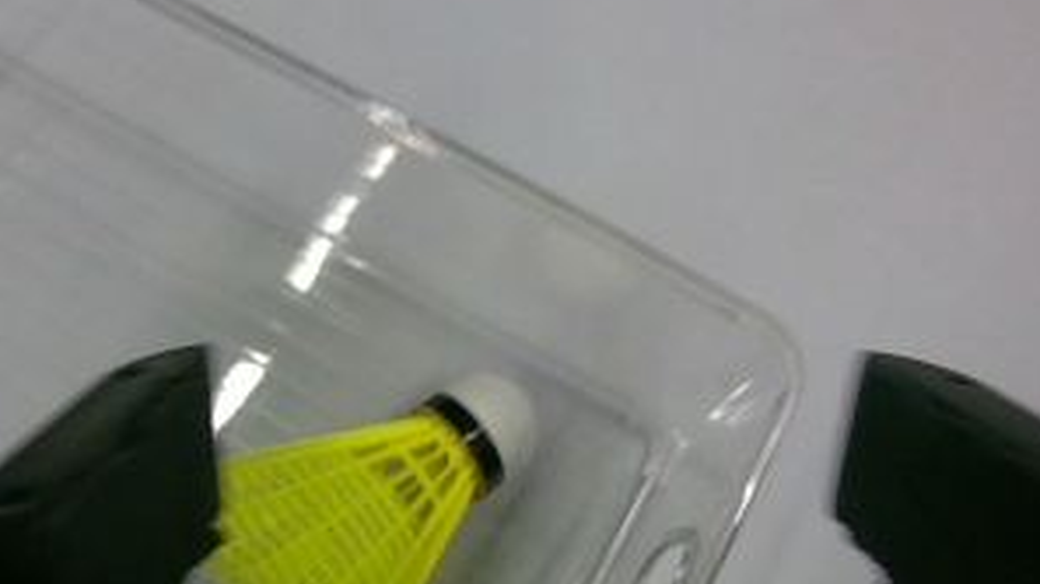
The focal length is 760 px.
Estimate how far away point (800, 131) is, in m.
0.22
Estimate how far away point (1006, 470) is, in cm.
6.8
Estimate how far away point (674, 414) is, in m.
0.20
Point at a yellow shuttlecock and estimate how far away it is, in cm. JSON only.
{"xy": [348, 501], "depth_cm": 16.4}
